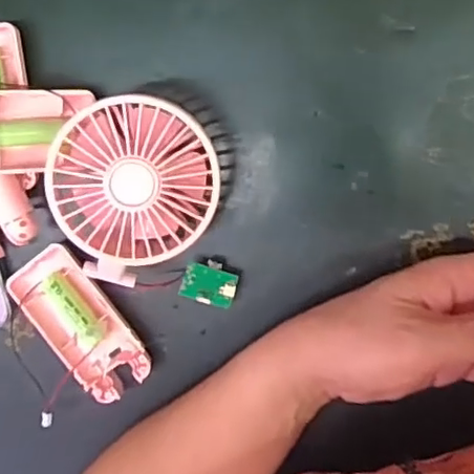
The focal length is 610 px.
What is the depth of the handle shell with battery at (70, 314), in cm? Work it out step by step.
Edges: (36, 254), (138, 383)
Actual size ≈ 9.9 cm
Size in pixels = √((138 − 36)² + (383 − 254)²) = 164 px
Distance = focal length × actual size / size in pixels = 610 × 9.9 / 164 = 36.8 cm
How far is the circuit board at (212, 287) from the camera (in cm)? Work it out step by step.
Edges: (183, 275), (236, 293)
Actual size ≈ 3.3 cm
Size in pixels = √((236 − 183)² + (293 − 275)²) = 56 px
Distance = focal length × actual size / size in pixels = 610 × 3.3 / 56 = 35.9 cm
